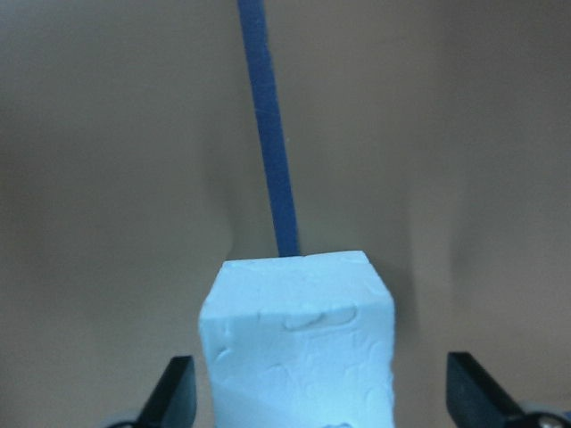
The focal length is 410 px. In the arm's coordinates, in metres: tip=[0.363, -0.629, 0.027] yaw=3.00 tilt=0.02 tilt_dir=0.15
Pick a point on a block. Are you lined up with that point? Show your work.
Block: pixel (298, 329)
Where the gripper would land: (317, 363)
Error right in the image: about -0.007 m
Error up in the image: about 0.027 m
Image right, in the arm's axes = (cos(yaw), sin(yaw)) = (cos(3.00), sin(3.00)) = (-0.990, 0.141)
Image up, in the arm's axes = (-sin(yaw), cos(yaw)) = (-0.141, -0.990)
Move = error right * image right + error up * image up = -0.007 * (-0.990, 0.141) + 0.027 * (-0.141, -0.990) = (0.003, -0.028) m
Target = tip + move = (0.363, -0.629) + (0.003, -0.028) = (0.366, -0.657) m
Distance to move = sqrt(0.003^2 + (-0.028)^2) = 0.028 m
Lined up (within 0.02 m)? 0.028 >= 0.02, so no
